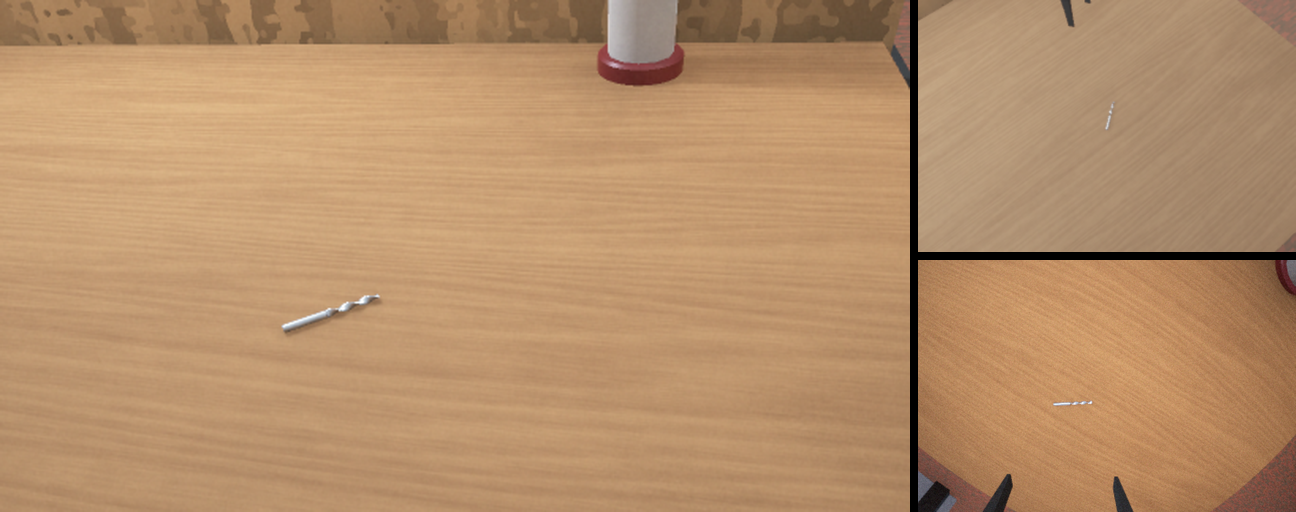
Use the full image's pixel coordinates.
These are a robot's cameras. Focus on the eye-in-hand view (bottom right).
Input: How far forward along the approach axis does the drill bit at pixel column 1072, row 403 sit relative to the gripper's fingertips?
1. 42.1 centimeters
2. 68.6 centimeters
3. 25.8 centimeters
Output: 3
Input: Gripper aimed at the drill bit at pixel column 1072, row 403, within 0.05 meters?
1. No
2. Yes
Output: 2
